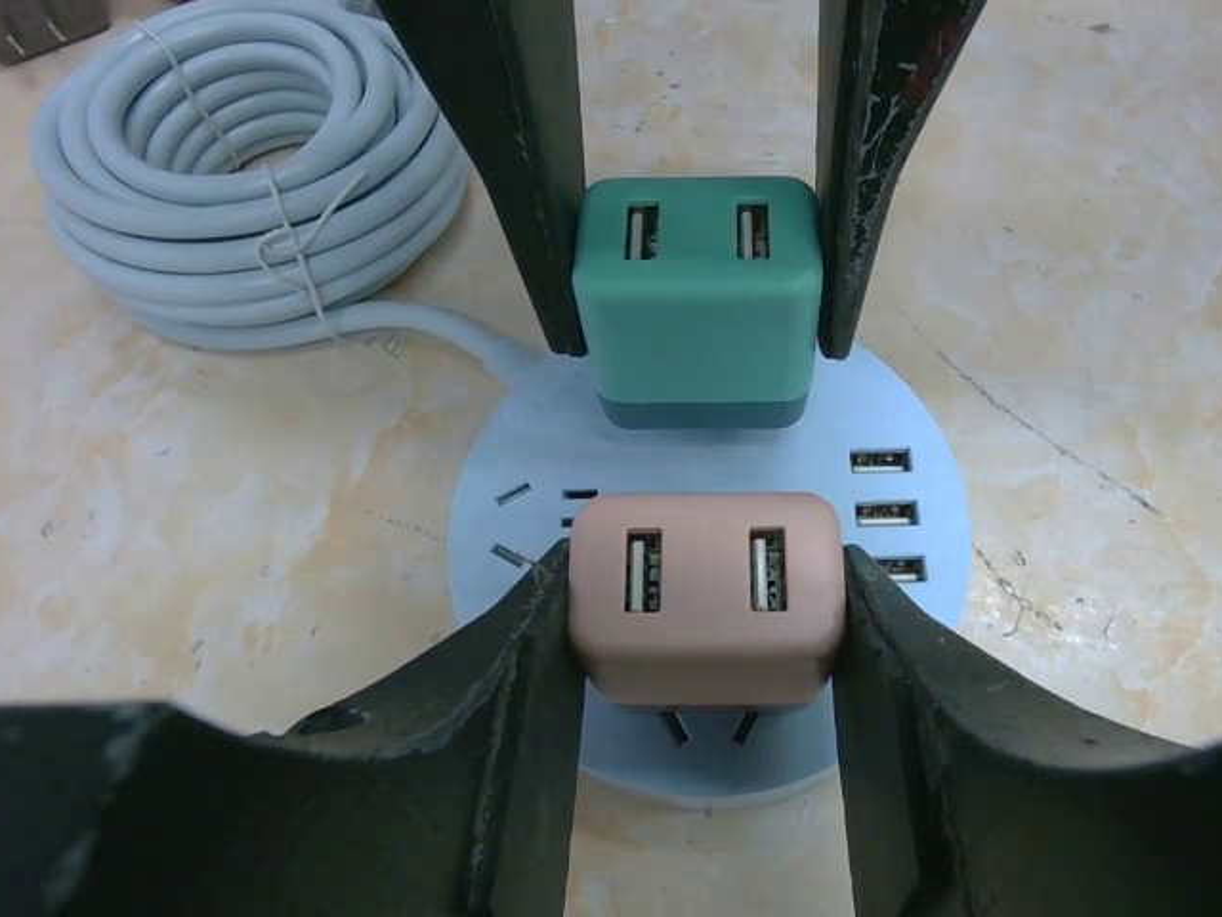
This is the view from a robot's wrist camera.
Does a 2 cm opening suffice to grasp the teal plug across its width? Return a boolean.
false
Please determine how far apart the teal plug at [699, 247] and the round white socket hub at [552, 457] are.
6.5 cm
